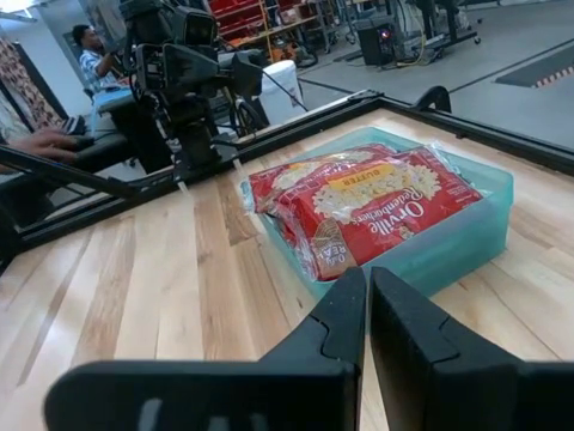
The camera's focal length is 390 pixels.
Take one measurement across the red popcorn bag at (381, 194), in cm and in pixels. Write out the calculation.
Physical size: about 15.7 cm
Edge pixels: (292, 243), (441, 162)
Size in pixels = sqrt((441 - 292)^2 + (243 - 162)^2) = 170 px
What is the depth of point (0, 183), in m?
0.875
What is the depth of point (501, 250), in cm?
33.9
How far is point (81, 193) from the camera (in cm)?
82.1
